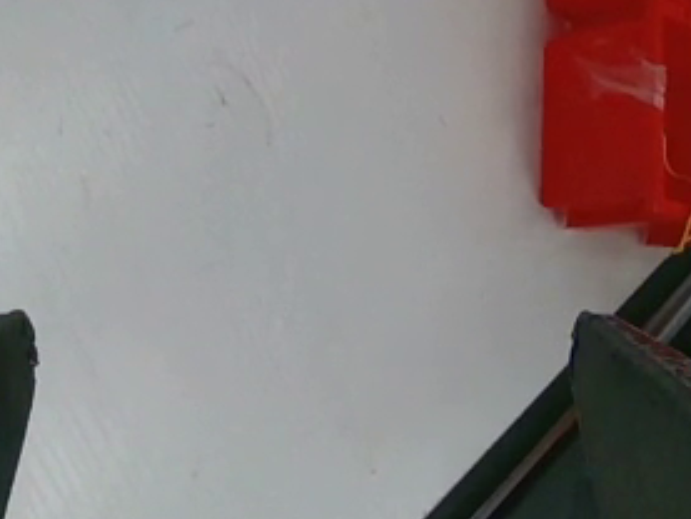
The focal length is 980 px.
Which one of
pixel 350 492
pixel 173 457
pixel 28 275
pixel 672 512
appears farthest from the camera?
pixel 350 492

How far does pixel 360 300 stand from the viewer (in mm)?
472

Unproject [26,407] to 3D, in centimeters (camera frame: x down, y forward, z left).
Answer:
(2.2, 14.6, 4.8)

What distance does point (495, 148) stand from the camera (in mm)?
546

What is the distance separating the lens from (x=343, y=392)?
18.19 inches

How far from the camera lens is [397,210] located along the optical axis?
49.1cm

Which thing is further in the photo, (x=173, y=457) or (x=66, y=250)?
(x=173, y=457)

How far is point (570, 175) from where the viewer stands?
554 mm

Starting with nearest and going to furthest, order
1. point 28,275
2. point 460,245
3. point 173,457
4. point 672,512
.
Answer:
point 672,512
point 28,275
point 173,457
point 460,245

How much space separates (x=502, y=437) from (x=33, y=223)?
0.29m

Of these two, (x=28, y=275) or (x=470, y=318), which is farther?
(x=470, y=318)

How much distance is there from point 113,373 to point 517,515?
0.26 meters

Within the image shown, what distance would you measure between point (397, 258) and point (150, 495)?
0.17 meters

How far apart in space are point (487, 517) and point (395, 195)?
183 mm

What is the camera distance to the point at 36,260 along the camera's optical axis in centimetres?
36.0

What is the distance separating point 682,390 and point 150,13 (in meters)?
0.33

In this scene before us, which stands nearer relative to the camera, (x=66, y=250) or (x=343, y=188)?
(x=66, y=250)

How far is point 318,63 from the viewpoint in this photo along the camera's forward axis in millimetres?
459

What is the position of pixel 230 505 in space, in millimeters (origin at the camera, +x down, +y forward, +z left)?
(104, 417, 49)

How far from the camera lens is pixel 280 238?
440 millimetres

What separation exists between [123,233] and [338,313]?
0.392 ft

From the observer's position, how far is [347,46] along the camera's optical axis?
47.2 cm

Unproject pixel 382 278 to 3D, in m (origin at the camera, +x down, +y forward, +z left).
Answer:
(0.009, 0.483, -0.018)
